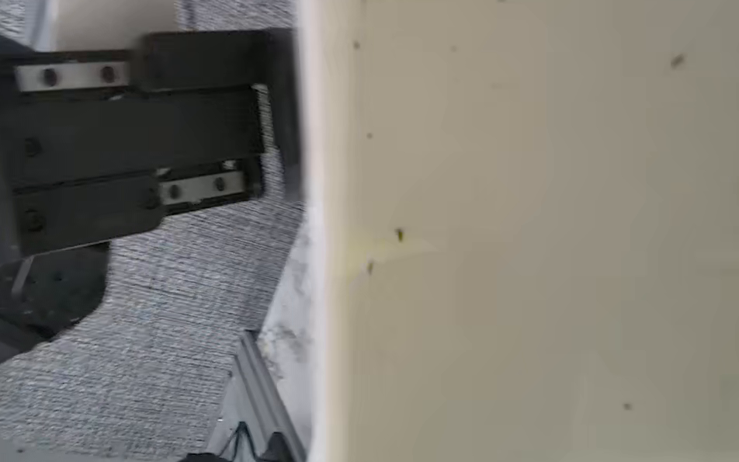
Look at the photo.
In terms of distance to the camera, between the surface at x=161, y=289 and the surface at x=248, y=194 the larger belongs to the surface at x=161, y=289.
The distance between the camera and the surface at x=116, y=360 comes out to 80.2 cm.
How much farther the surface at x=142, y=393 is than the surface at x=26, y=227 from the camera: 66.1 cm.
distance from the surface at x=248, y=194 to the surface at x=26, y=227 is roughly 8.2 cm
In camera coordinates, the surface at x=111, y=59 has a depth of 18.3 cm.
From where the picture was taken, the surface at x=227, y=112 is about 20.7 cm away.
